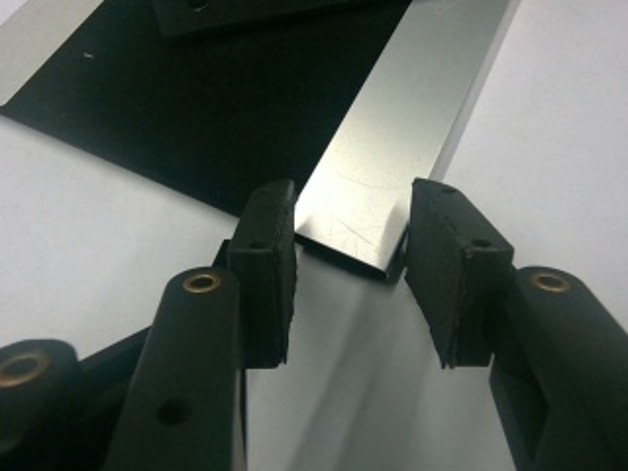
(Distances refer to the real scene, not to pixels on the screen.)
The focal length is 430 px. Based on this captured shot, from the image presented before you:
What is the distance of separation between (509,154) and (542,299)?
0.07m

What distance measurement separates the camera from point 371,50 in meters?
0.14

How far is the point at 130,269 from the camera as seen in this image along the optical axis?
0.11 metres

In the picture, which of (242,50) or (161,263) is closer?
(161,263)

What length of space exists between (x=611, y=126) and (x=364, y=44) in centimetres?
7.9

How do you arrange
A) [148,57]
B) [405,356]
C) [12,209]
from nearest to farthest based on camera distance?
1. [405,356]
2. [12,209]
3. [148,57]

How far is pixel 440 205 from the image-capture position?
84 mm

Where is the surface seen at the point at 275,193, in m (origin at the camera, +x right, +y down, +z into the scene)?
(-0.008, -0.009, 0.093)

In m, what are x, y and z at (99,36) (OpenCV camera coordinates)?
(-0.077, -0.071, 0.153)

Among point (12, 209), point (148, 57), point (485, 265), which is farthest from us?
point (148, 57)

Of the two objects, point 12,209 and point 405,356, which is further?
point 12,209

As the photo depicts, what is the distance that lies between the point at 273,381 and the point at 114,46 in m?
0.13

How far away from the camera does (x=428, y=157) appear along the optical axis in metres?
0.12

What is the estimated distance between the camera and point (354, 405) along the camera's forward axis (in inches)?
3.78

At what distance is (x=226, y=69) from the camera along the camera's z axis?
0.464 ft

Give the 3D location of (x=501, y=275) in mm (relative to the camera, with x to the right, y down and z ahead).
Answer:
(31, 7, 70)

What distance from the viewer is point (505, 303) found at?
2.73 inches

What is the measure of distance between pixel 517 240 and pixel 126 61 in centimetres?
13.7

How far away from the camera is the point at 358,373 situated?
99 millimetres

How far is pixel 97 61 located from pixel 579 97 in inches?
6.23

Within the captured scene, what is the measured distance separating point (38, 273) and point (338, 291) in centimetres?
8.1

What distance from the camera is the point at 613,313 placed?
100 mm

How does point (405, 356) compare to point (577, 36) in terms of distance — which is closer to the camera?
point (405, 356)
